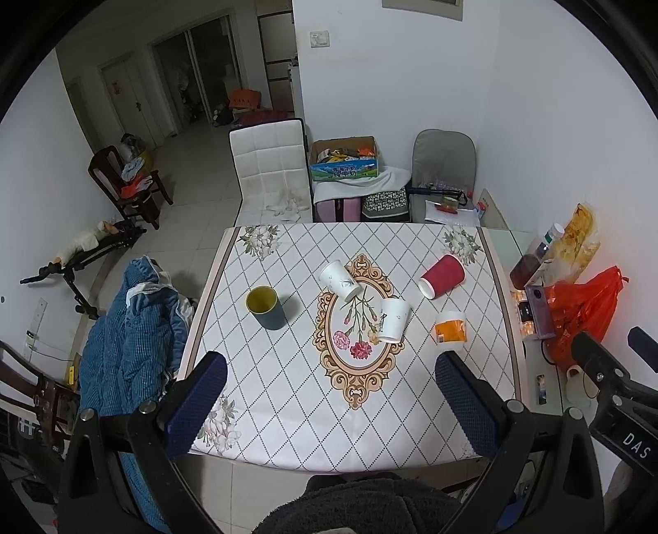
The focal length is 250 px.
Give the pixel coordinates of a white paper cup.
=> (339, 280)
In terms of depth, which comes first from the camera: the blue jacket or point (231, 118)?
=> the blue jacket
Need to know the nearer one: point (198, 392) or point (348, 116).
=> point (198, 392)
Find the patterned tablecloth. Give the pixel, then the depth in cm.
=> (287, 390), 50.7 centimetres
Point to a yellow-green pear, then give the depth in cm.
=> yellow-green pear not visible
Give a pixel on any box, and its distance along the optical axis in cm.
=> (345, 157), 120.9 centimetres
